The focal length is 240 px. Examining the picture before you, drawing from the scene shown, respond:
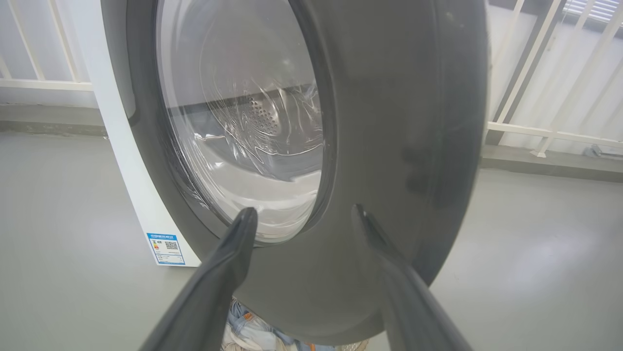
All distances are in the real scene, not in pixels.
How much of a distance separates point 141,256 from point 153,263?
0.137ft

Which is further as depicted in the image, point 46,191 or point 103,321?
point 46,191

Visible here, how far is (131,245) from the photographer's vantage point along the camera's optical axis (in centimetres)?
63.5

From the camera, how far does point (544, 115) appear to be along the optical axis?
127.8cm

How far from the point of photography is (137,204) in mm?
480

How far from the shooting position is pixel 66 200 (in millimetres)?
747

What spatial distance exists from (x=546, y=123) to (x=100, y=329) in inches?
79.05

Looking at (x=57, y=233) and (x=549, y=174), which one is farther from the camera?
(x=549, y=174)

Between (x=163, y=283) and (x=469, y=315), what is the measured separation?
28.68 inches

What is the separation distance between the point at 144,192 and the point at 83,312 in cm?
29.6

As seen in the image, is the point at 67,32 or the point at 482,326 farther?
the point at 67,32

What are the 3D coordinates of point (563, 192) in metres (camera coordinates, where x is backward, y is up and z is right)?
(-1.155, -0.105, 1.255)

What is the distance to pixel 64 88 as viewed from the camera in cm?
101.7

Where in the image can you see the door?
[390,146]

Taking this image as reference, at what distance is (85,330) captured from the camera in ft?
1.48

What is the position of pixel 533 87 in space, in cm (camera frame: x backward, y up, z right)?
(-121.3, 43.9, 115.4)

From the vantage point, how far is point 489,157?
4.264 ft

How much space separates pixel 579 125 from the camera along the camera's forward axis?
128.1 cm
